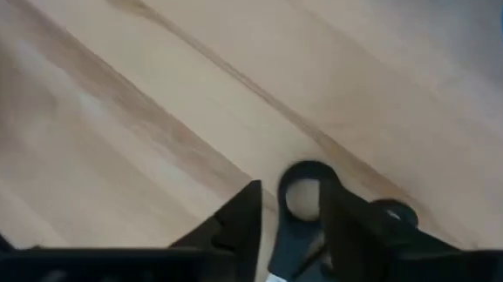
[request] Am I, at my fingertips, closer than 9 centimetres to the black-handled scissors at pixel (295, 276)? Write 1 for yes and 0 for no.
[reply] 1
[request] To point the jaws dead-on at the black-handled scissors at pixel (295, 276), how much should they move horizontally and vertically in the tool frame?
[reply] right: 0.7 centimetres; down: 6.8 centimetres
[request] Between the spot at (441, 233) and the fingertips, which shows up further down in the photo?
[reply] the spot at (441, 233)
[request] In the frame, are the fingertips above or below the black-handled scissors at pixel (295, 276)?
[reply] above
